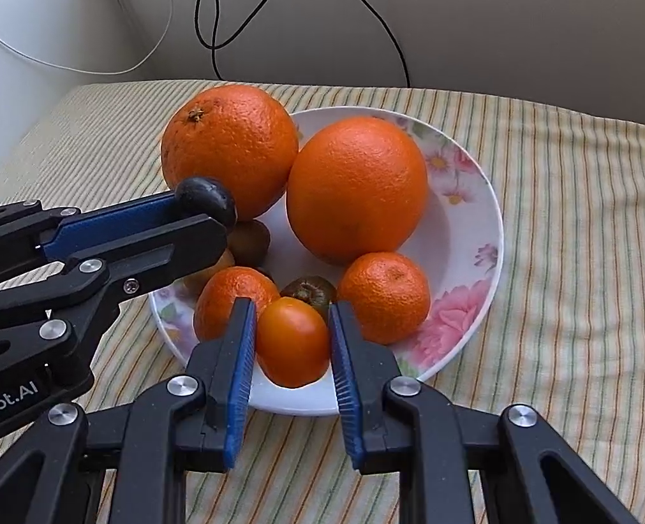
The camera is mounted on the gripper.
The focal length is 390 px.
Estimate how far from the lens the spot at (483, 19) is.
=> 32.3 cm
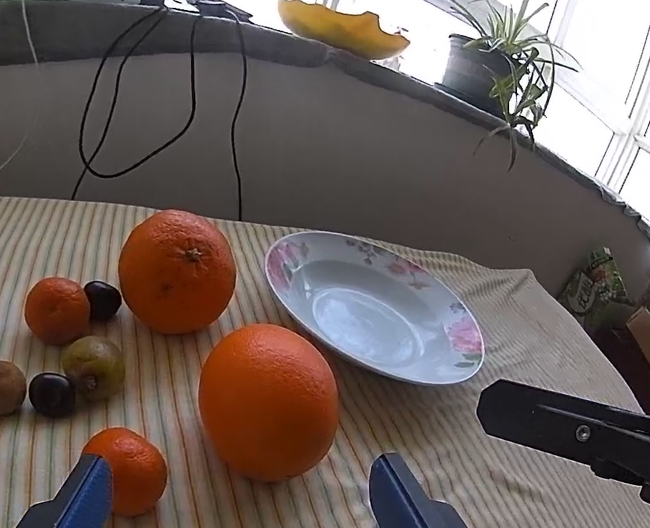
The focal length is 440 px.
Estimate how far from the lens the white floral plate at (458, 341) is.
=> 33.1 cm
